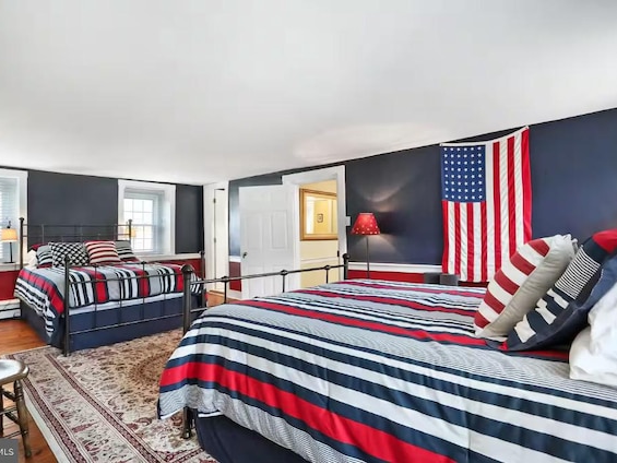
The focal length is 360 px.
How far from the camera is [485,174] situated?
362cm

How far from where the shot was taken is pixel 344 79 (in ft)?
7.42

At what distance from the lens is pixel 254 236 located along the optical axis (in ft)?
16.8

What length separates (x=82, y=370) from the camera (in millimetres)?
2845

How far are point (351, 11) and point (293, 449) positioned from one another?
5.95 ft

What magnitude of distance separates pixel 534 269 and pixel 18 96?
317cm

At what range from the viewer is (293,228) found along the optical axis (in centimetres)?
484

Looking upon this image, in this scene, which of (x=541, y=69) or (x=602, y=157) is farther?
(x=602, y=157)

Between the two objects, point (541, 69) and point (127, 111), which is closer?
point (541, 69)

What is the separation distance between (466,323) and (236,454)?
3.81 feet

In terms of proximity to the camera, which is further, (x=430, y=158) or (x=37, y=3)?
(x=430, y=158)

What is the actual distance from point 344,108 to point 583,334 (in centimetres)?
222

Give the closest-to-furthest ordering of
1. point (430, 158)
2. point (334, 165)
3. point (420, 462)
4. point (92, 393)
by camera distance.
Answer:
point (420, 462)
point (92, 393)
point (430, 158)
point (334, 165)

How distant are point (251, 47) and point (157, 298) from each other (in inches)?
120

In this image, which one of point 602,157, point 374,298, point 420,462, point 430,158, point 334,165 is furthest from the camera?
point 334,165

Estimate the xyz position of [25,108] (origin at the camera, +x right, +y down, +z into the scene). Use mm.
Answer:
(-2124, -922, 2576)

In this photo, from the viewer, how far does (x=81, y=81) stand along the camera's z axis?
2168mm

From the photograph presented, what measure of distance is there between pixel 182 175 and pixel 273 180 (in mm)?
1445

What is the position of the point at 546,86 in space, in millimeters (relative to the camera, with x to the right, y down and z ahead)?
(1604, -978, 2480)

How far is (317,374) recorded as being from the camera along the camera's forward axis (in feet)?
4.21

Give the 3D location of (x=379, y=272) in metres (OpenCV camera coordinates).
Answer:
(0.87, 0.50, 4.42)

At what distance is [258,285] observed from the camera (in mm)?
5027

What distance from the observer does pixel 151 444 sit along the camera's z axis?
186cm
